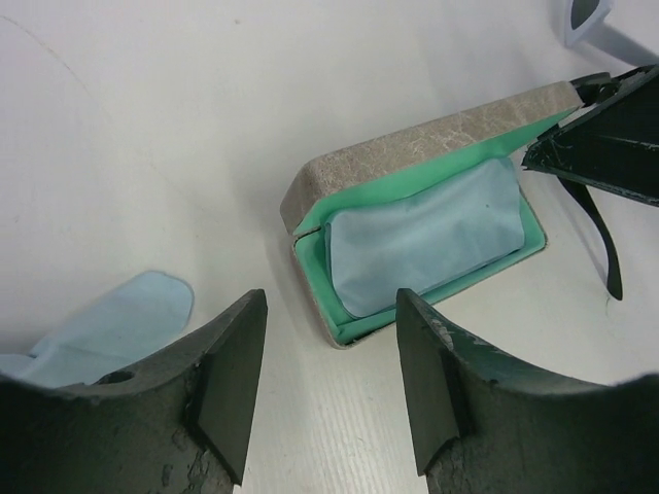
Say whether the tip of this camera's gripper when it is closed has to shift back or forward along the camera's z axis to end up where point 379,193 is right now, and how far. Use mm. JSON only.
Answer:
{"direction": "forward", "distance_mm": 60}

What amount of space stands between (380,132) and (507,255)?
0.385 ft

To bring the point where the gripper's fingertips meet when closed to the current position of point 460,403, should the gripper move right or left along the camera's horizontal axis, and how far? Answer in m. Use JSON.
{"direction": "right", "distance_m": 0.025}

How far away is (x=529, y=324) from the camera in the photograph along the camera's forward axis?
0.258 meters

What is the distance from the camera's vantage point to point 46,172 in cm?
20.5

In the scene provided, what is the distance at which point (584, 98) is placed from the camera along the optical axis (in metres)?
0.293

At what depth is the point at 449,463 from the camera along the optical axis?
81 mm

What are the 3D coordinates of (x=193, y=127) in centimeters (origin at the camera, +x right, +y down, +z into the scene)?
(-8.3, -6.9, 23.3)

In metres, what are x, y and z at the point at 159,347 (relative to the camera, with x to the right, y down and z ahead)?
(-0.086, 0.049, 0.195)

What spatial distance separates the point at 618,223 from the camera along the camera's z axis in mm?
302

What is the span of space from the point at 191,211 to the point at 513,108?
0.576 feet

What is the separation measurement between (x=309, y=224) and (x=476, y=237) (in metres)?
0.120

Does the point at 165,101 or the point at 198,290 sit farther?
the point at 165,101

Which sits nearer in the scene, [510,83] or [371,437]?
[371,437]

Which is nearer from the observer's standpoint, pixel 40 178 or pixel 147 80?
pixel 40 178

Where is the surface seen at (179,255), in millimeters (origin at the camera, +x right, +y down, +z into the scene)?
(-83, 5, 212)

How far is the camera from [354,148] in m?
0.165

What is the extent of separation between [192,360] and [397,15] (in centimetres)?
30.2

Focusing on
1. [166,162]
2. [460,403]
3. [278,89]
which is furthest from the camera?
[278,89]

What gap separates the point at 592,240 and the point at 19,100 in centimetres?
37.2

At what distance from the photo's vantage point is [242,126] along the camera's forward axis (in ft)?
0.792

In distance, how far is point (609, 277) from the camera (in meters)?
0.284

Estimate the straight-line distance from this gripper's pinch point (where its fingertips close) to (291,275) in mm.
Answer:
79

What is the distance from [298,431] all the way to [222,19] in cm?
25.4

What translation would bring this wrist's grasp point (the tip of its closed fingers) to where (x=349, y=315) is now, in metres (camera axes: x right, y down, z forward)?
(0.010, 0.019, 0.075)

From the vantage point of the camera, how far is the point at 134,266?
204 millimetres

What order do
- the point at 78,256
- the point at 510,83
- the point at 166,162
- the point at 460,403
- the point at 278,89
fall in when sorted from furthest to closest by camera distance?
the point at 510,83, the point at 278,89, the point at 166,162, the point at 78,256, the point at 460,403
